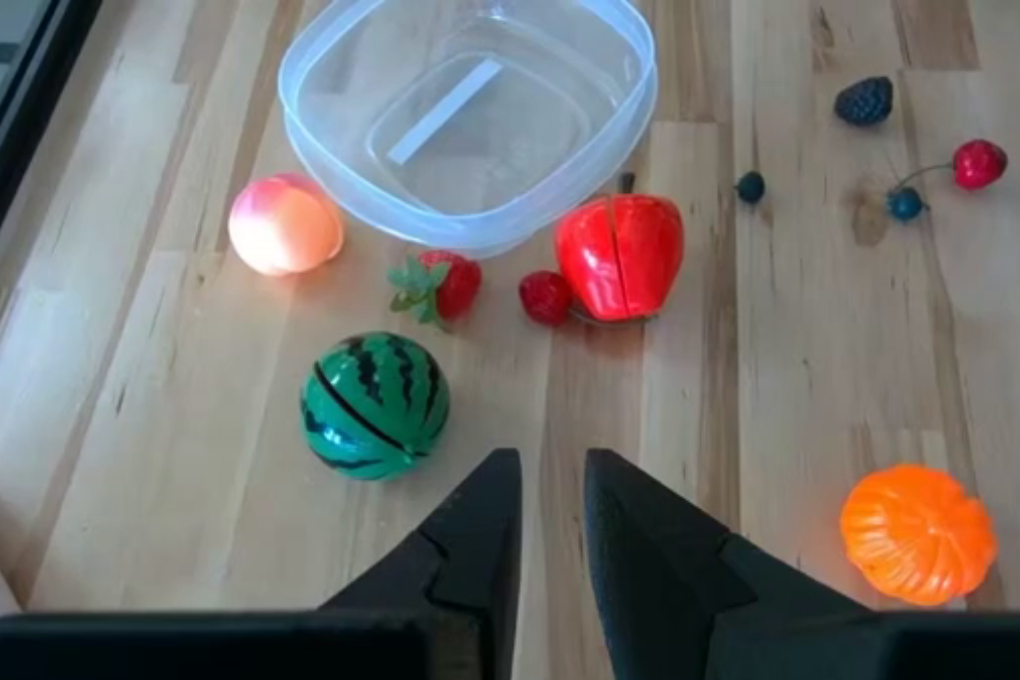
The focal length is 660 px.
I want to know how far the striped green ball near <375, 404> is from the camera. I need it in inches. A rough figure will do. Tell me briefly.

It's roughly 10 in from the lens.

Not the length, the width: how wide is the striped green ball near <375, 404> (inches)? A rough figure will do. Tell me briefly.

Around 2 in across.

